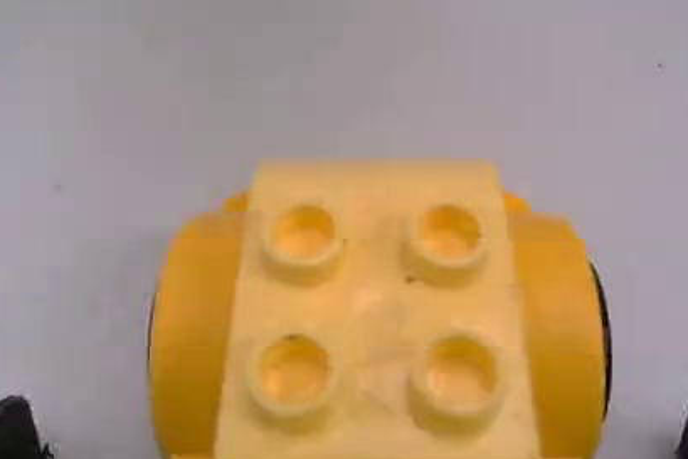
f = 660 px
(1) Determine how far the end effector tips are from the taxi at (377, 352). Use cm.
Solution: 3.1
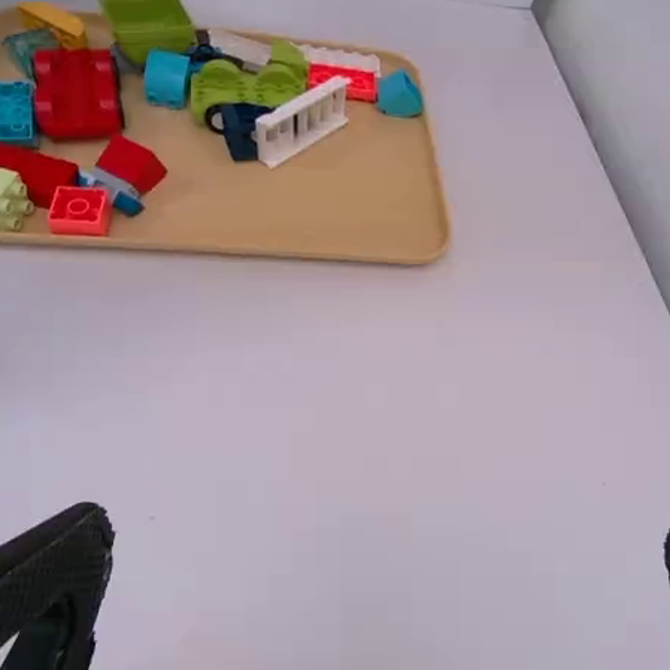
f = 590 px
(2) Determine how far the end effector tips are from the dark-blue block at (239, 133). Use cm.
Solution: 41.4
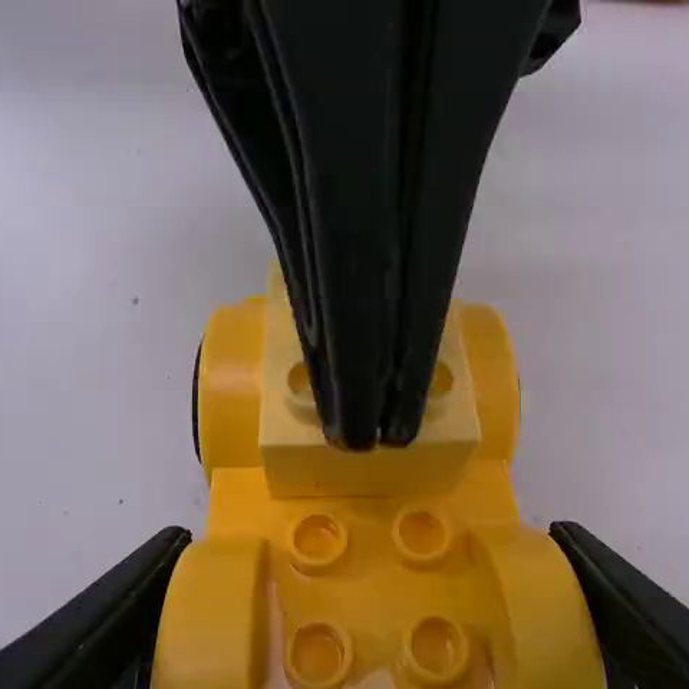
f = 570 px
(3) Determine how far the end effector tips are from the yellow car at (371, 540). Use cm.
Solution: 0.8
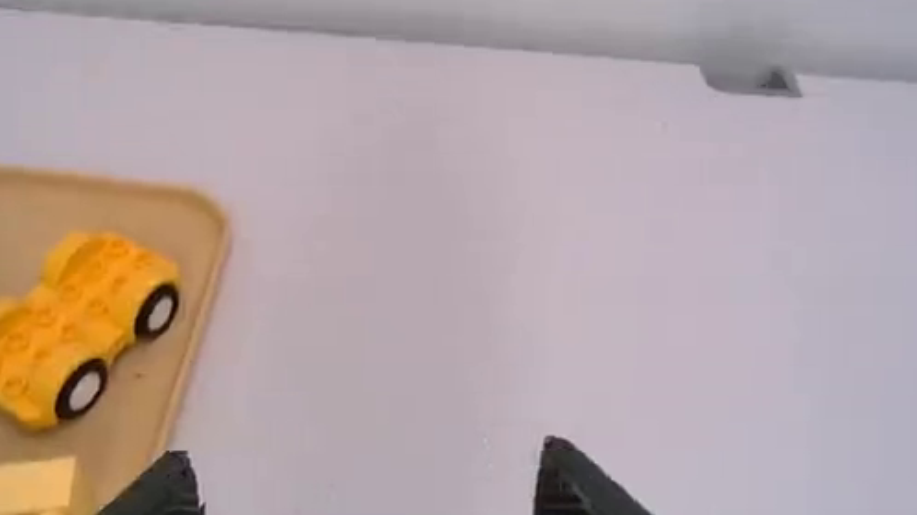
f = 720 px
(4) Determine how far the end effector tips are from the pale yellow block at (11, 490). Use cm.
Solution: 21.2
